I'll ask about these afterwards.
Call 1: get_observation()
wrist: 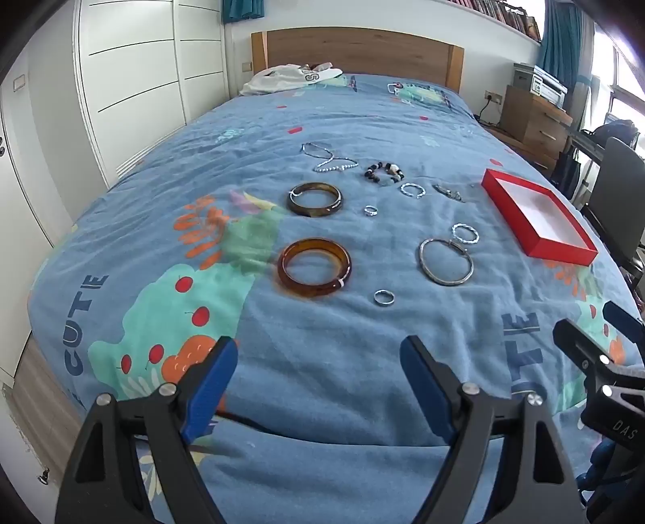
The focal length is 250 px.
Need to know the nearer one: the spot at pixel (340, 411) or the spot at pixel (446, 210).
the spot at pixel (340, 411)
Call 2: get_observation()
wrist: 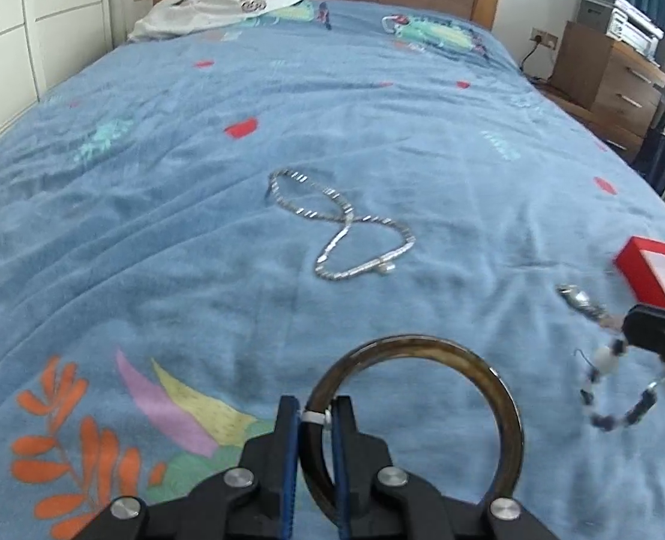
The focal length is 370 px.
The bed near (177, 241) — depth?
25.2cm
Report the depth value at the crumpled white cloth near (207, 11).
98.6cm
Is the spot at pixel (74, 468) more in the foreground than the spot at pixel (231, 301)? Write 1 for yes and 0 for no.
1
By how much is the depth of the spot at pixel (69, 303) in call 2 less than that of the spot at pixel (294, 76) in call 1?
91.9cm
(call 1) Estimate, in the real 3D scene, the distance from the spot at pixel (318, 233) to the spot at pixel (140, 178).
51.2cm
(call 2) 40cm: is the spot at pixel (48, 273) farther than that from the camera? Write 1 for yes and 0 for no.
0
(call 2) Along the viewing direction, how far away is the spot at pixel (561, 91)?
150.0cm
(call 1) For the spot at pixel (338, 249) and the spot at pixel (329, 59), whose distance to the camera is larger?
the spot at pixel (329, 59)
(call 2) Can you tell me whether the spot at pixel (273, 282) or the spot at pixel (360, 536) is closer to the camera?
the spot at pixel (360, 536)
